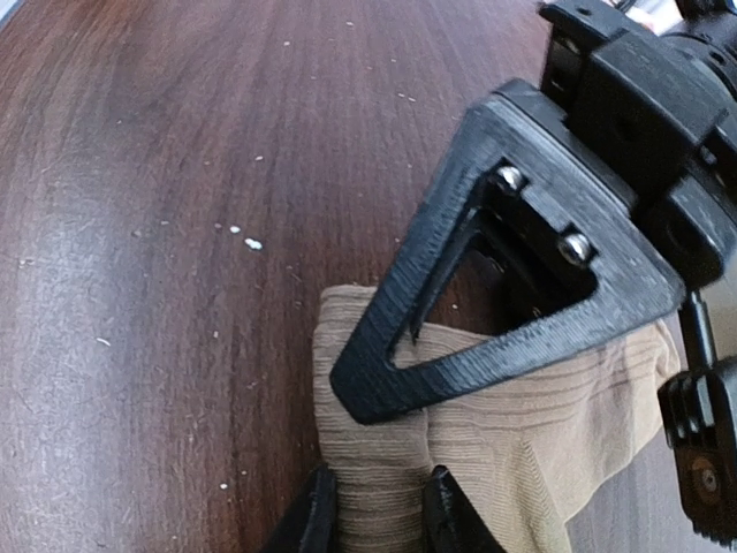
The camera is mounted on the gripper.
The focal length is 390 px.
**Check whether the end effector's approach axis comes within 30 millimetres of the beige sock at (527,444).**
No

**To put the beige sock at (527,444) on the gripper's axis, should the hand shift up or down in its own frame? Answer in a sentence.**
The gripper should go down.

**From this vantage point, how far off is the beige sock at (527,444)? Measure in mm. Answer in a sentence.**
I'd say 127 millimetres.

